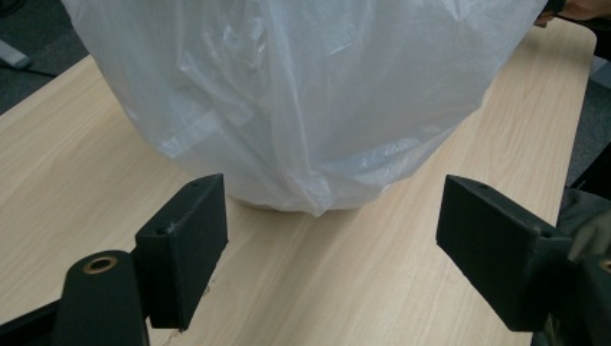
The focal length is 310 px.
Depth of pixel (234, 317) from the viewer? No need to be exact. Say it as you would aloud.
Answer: twenty-seven centimetres
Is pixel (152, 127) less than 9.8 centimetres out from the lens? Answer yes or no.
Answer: no
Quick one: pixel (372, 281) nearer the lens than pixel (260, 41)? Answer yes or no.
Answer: no
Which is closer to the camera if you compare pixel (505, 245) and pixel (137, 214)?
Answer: pixel (505, 245)
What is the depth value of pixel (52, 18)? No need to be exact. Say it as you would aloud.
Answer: one hundred fifty-one centimetres
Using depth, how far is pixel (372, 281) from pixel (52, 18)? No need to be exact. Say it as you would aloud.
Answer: one hundred ninety-seven centimetres
